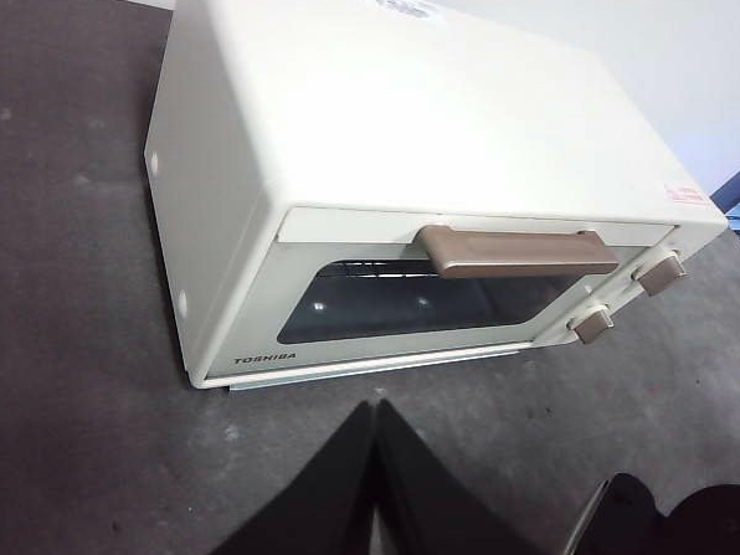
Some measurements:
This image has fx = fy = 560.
**Between the surface at (x=477, y=402) and the surface at (x=651, y=102), which is further from where the shot was taken? Answer in a sentence.**
It would be the surface at (x=651, y=102).

**Does the surface at (x=112, y=520) appear closer to the camera than the surface at (x=332, y=527) in this picture? (Y/N)**
N.

**Looking at this photo, is the surface at (x=474, y=342) or the surface at (x=103, y=494) farther from where the picture was taken? Answer in a sentence.**
The surface at (x=474, y=342) is more distant.

**please estimate depth for the surface at (x=666, y=155)
Tell me briefly.**
About 439 millimeters from the camera.

**What distance separates the surface at (x=103, y=494) from the surface at (x=651, y=102)? Answer in a sentence.**
I'd say 960 millimeters.

